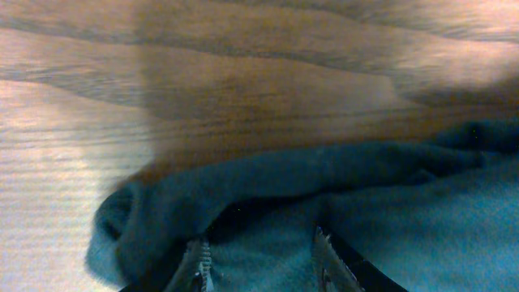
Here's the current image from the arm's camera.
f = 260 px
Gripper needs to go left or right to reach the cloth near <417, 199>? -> Right!
